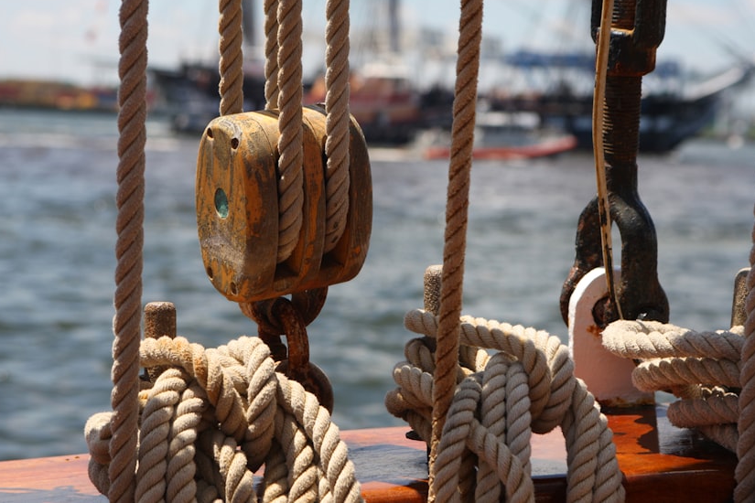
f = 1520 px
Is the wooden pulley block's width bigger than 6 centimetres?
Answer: Yes
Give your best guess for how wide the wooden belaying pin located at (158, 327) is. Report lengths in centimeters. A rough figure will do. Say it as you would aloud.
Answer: Three centimetres
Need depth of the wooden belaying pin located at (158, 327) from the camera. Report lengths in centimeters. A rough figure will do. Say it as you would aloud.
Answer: One hundred thirty-eight centimetres
